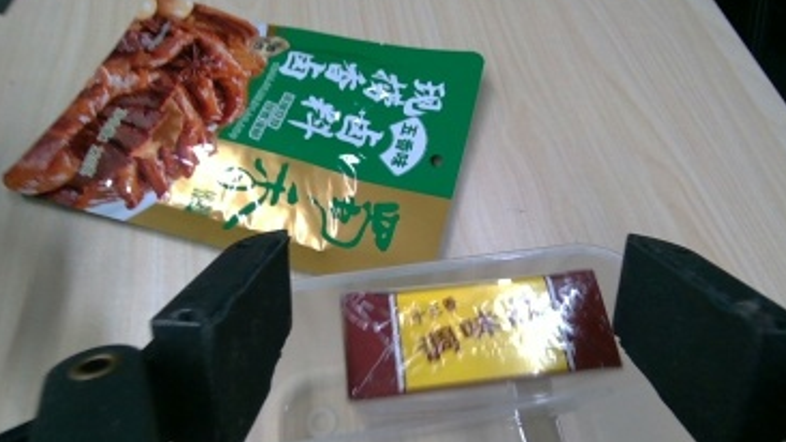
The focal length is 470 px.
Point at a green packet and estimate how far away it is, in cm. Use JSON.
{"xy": [241, 127], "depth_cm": 26.1}
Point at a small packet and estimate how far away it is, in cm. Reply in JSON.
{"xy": [441, 337], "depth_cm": 9.9}
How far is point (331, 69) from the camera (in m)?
0.29
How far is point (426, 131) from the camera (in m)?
0.27
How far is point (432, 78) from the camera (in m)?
0.29
